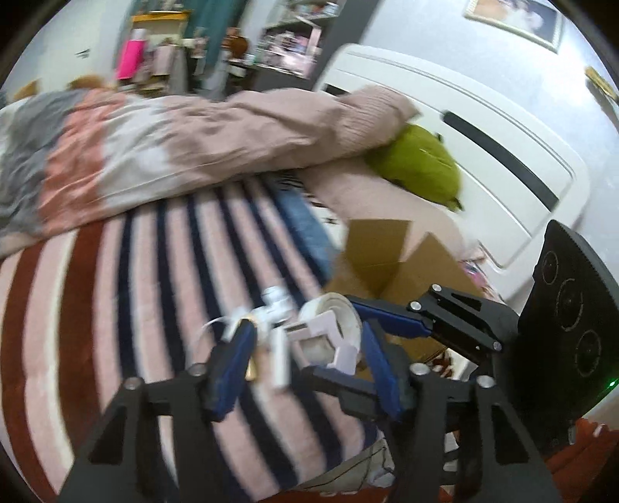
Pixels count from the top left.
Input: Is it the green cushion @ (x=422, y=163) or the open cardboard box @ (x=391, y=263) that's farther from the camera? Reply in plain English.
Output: Comparing the open cardboard box @ (x=391, y=263) and the green cushion @ (x=422, y=163), the more distant object is the green cushion.
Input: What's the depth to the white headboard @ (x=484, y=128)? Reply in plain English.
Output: From where the picture was taken, the white headboard @ (x=484, y=128) is about 21.5 in away.
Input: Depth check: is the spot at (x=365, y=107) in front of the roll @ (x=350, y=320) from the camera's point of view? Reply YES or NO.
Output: NO
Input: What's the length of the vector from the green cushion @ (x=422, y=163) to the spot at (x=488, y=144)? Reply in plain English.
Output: A straight line from the green cushion @ (x=422, y=163) to the spot at (x=488, y=144) would be 11.3 in long.
